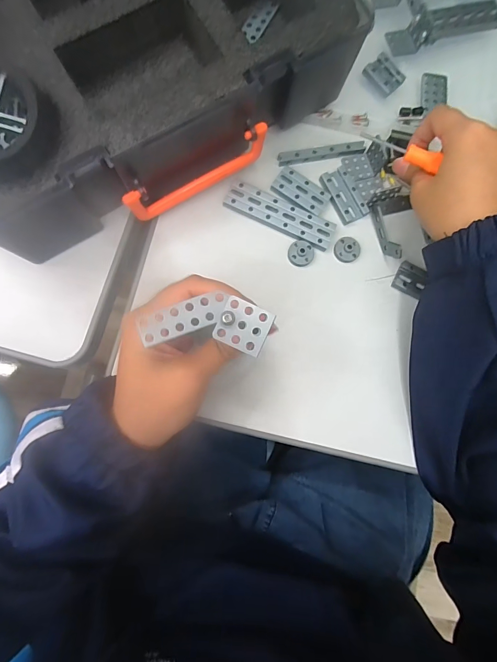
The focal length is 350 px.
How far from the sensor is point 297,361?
285 millimetres

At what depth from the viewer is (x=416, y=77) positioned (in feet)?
1.06

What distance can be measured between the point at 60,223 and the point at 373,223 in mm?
248

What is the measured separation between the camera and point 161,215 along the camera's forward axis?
286mm

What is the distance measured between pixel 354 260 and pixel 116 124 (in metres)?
0.20

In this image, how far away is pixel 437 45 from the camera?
0.34 m

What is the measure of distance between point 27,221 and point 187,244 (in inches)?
4.42

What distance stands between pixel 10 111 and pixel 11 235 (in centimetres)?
7.3

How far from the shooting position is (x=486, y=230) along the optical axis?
0.22 meters

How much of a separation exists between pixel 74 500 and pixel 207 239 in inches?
8.22

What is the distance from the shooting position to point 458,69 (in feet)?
1.11

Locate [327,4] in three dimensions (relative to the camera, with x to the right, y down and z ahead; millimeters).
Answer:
(54, -224, 238)

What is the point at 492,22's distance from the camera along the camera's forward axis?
0.33 metres

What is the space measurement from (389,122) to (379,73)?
0.04m

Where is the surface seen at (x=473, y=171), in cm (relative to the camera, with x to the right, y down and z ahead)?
(14.9, -10.6, 22.9)

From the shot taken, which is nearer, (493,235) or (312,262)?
(493,235)

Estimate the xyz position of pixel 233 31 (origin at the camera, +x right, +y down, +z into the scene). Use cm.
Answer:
(-1.0, -20.2, 23.3)

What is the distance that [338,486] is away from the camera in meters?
0.43

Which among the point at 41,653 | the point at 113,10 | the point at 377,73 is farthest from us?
the point at 377,73

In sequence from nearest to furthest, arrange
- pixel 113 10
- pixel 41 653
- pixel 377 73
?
pixel 41 653
pixel 113 10
pixel 377 73

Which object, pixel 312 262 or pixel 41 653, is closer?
pixel 41 653

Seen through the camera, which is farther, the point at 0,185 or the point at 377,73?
the point at 377,73

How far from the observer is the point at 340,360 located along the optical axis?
287 mm
